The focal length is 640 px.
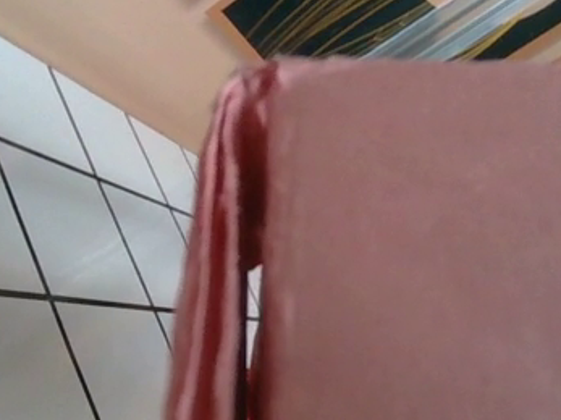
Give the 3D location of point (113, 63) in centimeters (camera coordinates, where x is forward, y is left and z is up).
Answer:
(53.8, 13.9, 12.0)

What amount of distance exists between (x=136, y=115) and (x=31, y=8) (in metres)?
0.149

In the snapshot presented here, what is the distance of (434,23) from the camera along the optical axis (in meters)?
0.735

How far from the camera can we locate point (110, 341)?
12.96 inches

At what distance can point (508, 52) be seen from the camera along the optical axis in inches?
29.25

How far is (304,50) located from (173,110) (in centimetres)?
14.8

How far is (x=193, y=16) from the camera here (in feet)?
1.789

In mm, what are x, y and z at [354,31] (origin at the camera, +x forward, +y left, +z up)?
(688, -75, 181)

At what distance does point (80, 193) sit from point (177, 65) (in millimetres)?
228

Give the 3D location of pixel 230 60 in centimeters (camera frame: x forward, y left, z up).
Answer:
(62.2, 4.8, 14.0)

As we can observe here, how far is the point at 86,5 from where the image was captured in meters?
0.476

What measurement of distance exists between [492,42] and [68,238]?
1.840 ft

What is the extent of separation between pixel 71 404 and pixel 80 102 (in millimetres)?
269

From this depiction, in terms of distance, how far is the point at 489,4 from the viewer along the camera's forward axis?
2.395 ft

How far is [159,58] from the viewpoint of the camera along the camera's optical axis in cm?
56.6

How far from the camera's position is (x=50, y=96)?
43.4cm

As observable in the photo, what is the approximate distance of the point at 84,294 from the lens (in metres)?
0.332
